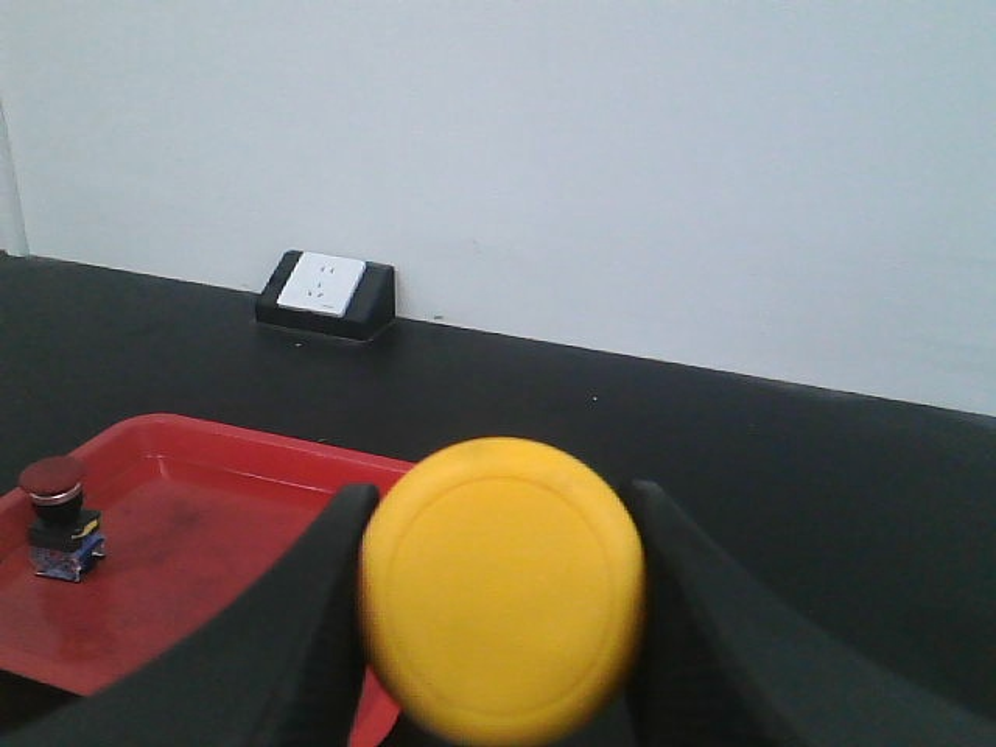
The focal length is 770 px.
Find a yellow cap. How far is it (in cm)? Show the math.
Position in the image: (503, 564)
Opposite edges: (361, 591), (643, 591)
Apparent span = 643 - 361 = 282 px
True span ≈ 3.5 cm
Distance = focal length · true span / apparent span = 770 · 3.5 / 282 = 9.6 cm
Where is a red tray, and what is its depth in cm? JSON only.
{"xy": [167, 475], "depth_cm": 63.5}
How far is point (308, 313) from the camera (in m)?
0.917
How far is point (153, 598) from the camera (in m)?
0.507
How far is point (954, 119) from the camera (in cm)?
73.1
